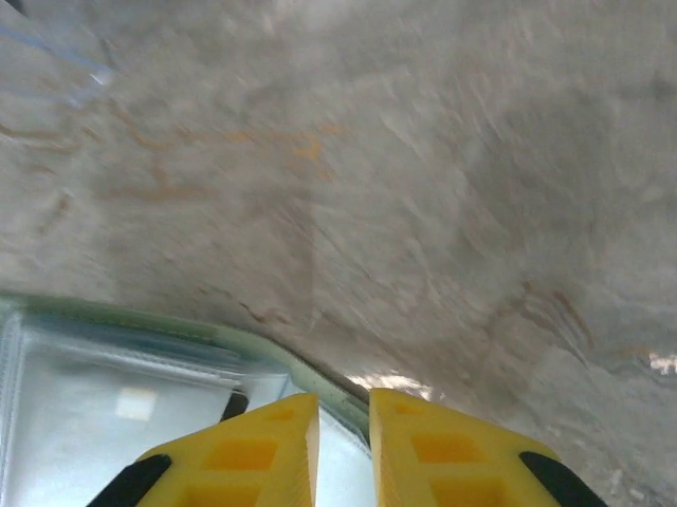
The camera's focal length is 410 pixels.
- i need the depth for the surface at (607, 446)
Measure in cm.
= 9.1
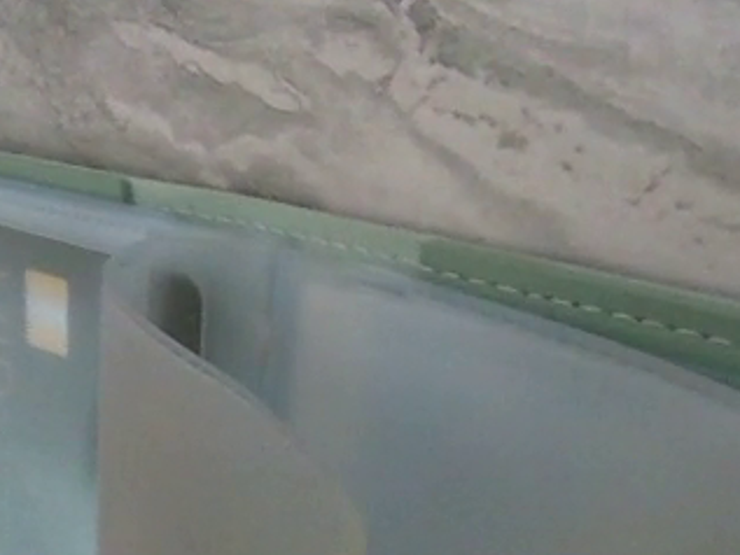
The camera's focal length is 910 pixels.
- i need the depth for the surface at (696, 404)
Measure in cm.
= 8.2
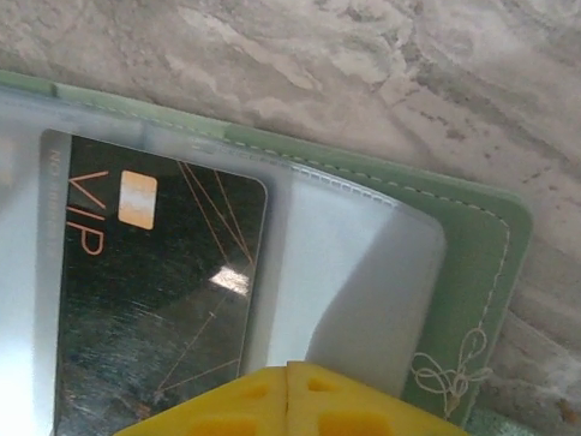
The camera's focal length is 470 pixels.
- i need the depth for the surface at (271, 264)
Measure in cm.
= 9.5
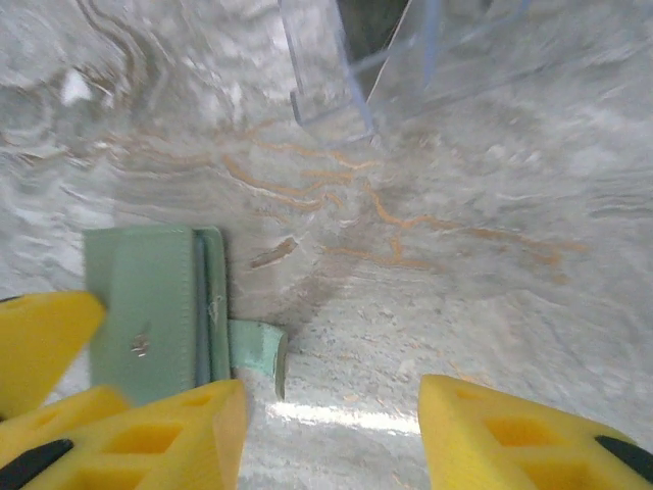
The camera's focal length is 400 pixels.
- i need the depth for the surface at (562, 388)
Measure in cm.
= 13.0
